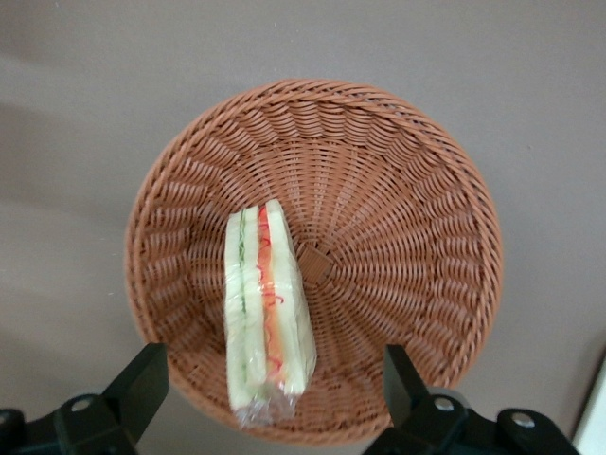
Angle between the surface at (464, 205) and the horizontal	64 degrees
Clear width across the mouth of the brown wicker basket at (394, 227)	275mm
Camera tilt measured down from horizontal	81 degrees
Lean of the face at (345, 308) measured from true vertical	84 degrees
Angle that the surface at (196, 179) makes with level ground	61 degrees
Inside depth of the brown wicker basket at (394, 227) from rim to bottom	43mm
